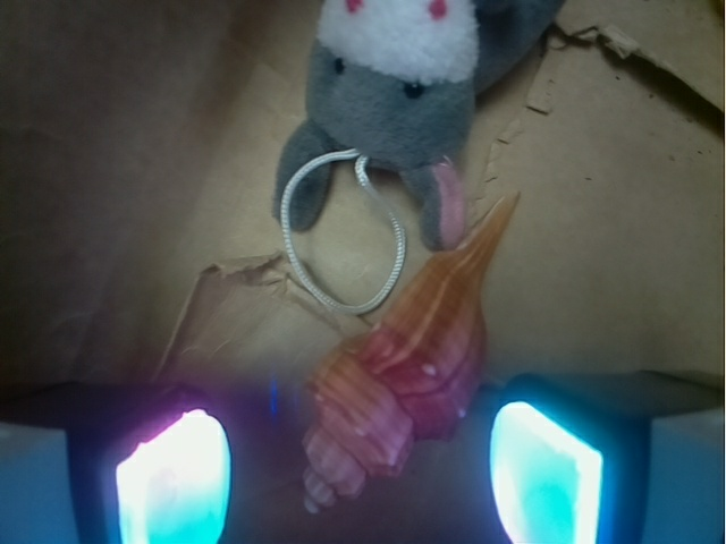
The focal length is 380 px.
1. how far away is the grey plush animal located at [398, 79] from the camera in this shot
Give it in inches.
2.8 inches
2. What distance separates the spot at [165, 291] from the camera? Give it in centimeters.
10.4 centimeters
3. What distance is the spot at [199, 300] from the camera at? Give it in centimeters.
10.6 centimeters
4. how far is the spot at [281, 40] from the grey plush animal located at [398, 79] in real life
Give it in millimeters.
56 millimeters
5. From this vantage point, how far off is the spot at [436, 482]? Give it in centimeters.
9.5 centimeters
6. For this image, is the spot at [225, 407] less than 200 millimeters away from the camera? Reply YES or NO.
YES
